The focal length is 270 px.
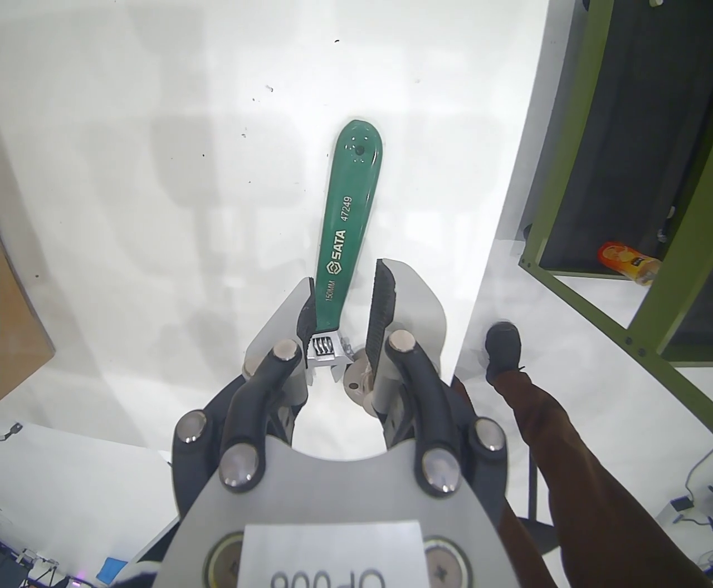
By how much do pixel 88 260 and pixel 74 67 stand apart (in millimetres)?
105

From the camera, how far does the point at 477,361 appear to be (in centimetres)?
91.9

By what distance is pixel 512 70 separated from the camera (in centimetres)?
10.1

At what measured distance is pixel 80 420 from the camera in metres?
0.24

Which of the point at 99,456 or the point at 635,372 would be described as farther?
the point at 99,456

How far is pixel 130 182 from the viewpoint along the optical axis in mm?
134

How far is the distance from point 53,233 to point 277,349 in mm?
177

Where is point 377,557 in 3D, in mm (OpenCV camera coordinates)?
(5, 48, 44)

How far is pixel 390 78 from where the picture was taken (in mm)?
106

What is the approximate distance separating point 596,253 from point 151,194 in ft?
2.82

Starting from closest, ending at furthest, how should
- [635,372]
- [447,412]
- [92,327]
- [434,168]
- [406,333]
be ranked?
1. [447,412]
2. [406,333]
3. [434,168]
4. [92,327]
5. [635,372]

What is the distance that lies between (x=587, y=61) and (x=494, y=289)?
56.2 centimetres

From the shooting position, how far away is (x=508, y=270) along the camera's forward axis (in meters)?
0.77

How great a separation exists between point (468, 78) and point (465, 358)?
955 millimetres

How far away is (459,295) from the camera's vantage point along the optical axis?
0.486 ft

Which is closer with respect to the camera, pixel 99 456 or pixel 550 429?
pixel 550 429

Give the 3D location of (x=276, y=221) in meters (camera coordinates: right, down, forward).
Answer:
(-0.037, -0.032, 0.138)

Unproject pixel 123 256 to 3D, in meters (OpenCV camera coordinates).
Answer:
(-0.135, -0.016, 0.156)

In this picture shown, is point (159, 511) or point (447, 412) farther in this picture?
point (159, 511)

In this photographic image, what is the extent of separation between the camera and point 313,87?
10.9 cm

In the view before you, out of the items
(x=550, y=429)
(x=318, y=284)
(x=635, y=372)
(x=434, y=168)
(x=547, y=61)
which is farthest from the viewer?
(x=635, y=372)

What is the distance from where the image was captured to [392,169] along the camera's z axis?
122 mm

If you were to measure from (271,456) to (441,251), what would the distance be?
0.379 feet
